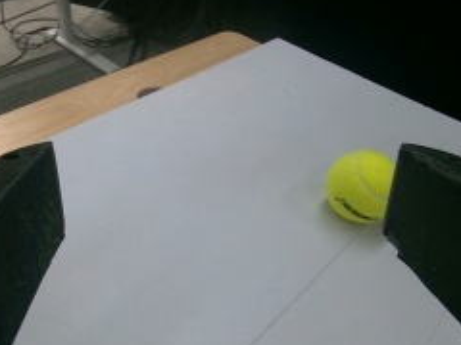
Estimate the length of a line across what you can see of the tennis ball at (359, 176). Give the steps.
True size ≈ 6.3 cm
Edge pixels: (351, 219), (365, 149)
Apparent size = √((365 - 351)² + (219 - 149)²) = 71 px
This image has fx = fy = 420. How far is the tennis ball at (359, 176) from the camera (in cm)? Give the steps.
Distance = focal length × true size / apparent size = 420 × 6.3 / 71 = 37.3 cm
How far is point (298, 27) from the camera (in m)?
1.39
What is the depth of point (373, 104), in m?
0.56
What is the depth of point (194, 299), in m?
0.32
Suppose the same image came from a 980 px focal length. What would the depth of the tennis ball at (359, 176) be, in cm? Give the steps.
Distance = focal length × true size / apparent size = 980 × 6.3 / 71 = 87.0 cm
